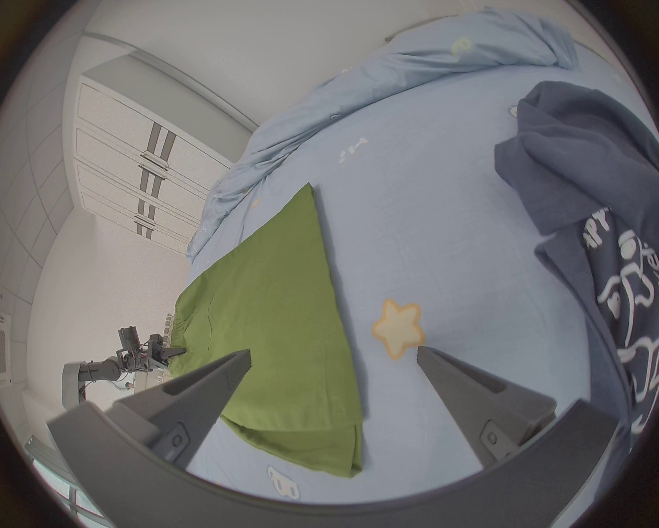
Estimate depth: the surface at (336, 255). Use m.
Around 0.164m.

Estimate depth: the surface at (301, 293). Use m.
Around 0.173m.

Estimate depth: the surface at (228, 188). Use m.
Around 0.571m.

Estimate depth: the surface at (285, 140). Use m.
Around 0.374m.

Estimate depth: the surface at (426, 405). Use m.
Around 0.074m.

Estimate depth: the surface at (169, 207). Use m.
Around 1.150m.

